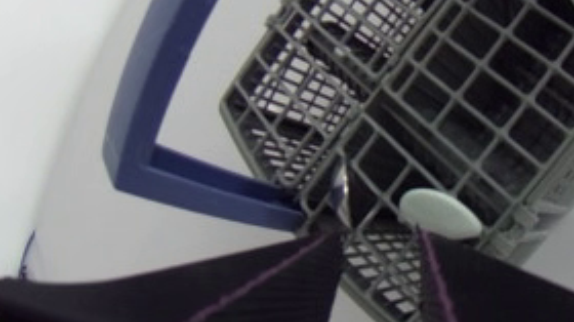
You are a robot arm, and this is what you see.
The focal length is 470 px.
- viewer distance to point (351, 286): 16.8 cm
- estimated depth of point (540, 119): 13.7 cm
- the basket at pixel (490, 93) camera depth: 15.0 cm
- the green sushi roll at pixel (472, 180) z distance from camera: not visible
